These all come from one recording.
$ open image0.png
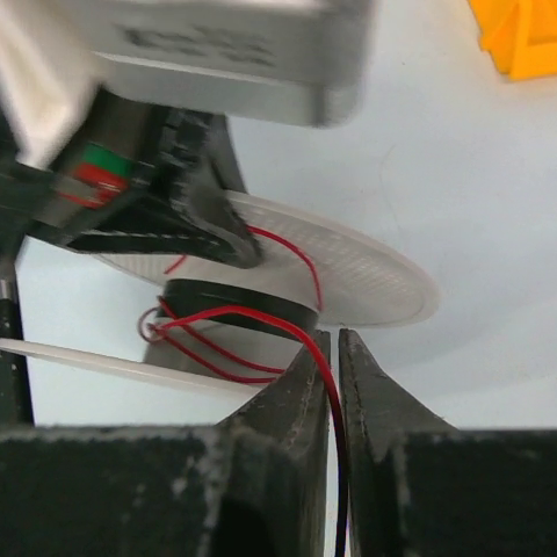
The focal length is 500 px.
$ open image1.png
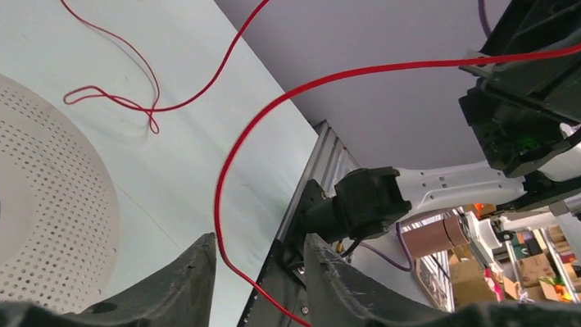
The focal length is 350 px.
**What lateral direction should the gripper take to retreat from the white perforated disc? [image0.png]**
left

